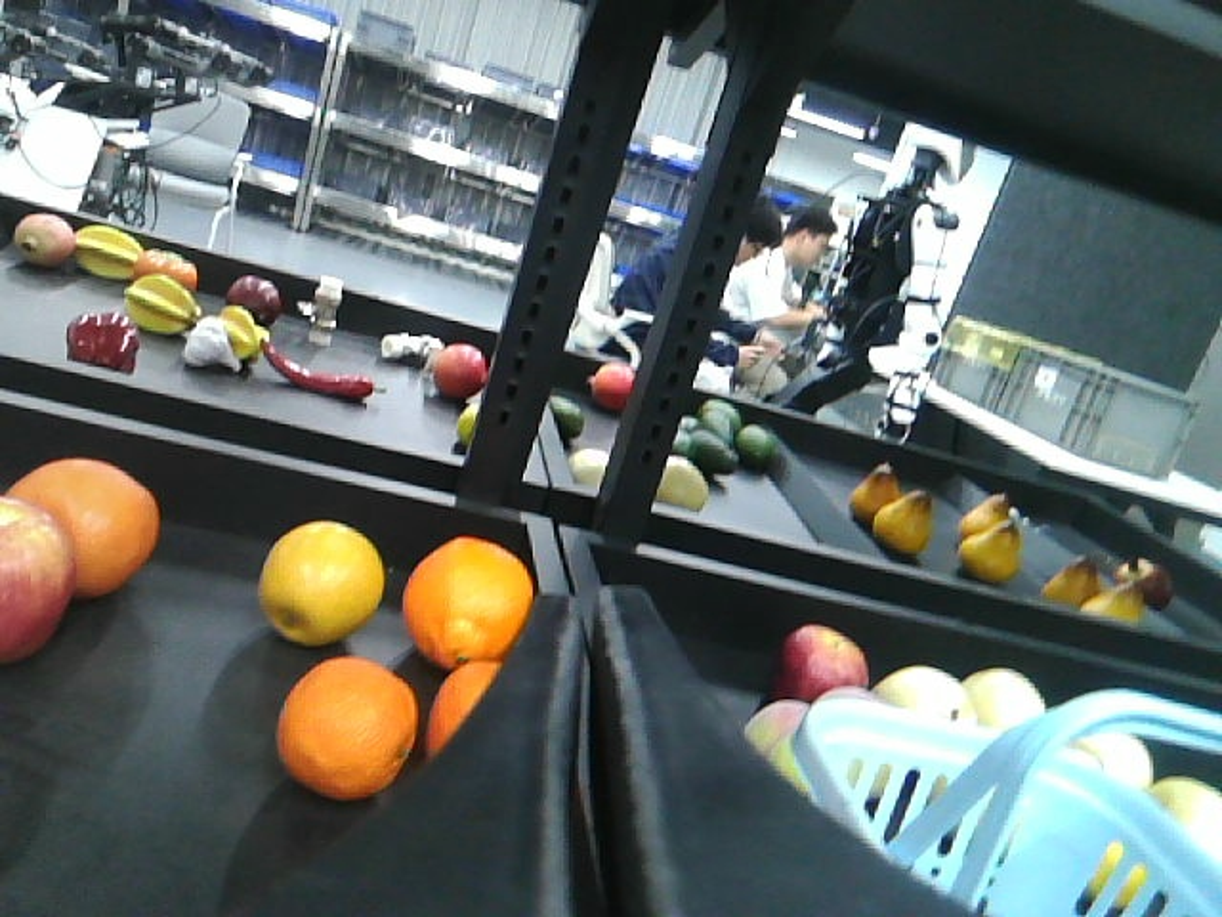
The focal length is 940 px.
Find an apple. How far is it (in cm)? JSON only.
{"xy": [35, 549], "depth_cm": 53.1}
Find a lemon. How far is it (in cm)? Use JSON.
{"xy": [325, 574], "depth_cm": 63.5}
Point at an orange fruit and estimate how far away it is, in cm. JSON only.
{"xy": [104, 507], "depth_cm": 61.4}
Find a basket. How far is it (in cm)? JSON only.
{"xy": [1003, 820], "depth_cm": 33.0}
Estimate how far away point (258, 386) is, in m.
1.155
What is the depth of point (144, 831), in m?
0.465
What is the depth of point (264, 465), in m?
0.776
